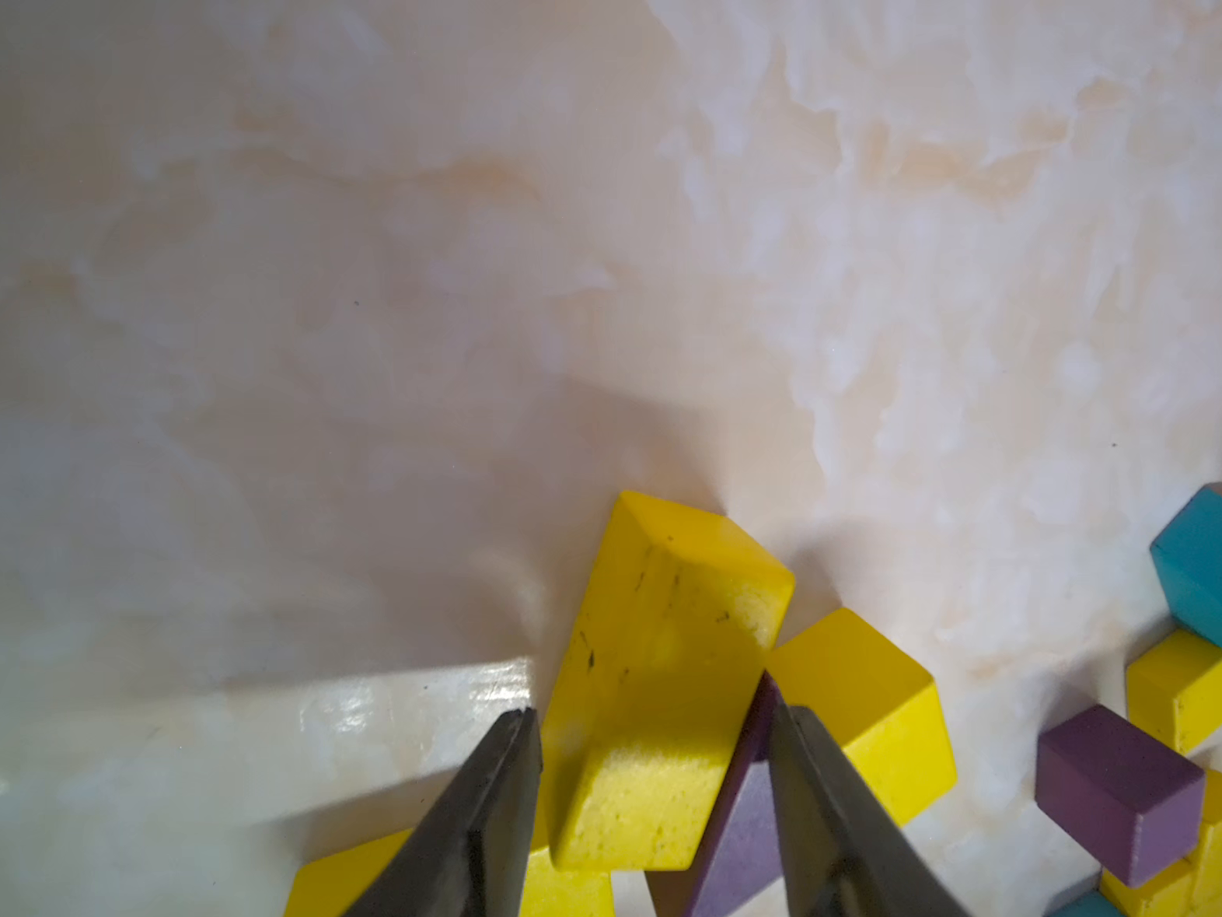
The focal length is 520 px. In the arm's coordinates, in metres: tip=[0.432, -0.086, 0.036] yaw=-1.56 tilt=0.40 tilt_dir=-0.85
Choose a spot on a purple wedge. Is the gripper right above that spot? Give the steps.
Purple wedge: at (735, 807)
Going straight down, the gripper lands at: (648, 742)
Gap right in the image ≈ 0.015 m
Gap up in the image ≈ -0.012 m
Image right, in the arm's axes = (cos(yaw), sin(yaw)) = (cos(-1.56), sin(-1.56)) = (0.011, -1.000)
Image up, in the arm's axes = (-sin(yaw), cos(yaw)) = (1.000, 0.011)
Move = gap right · image right + gap up · image up = 0.015 · (0.011, -1.000) + (-0.012) · (1.000, 0.011) = (-0.012, -0.015) m
Target = tip + move = (0.432, -0.086) + (-0.012, -0.015) = (0.420, -0.101) m
Distance to move = √((-0.012)² + (-0.015)²) = 0.019 m
Lined up (within 0.02 m)? 0.019 < 0.02, so yes
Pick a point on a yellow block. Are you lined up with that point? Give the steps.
Yellow block: at (663, 647)
Going straight down, the gripper lands at: (648, 742)
Gap right in the image ≈ 0.001 m
Gap up in the image ≈ 0.020 m
Image right, in the arm's axes = (cos(yaw), sin(yaw)) = (cos(-1.56), sin(-1.56)) = (0.011, -1.000)
Image up, in the arm's axes = (-sin(yaw), cos(yaw)) = (1.000, 0.011)
Move = gap right · image right + gap up · image up = 0.001 · (0.011, -1.000) + 0.020 · (1.000, 0.011) = (0.020, -0.001) m
Target = tip + move = (0.432, -0.086) + (0.020, -0.001) = (0.452, -0.087) m
Distance to move = √(0.020² + (-0.001)²) = 0.02002 m
Lined up (within 0.02 m)? 0.02002 ≥ 0.02, so no
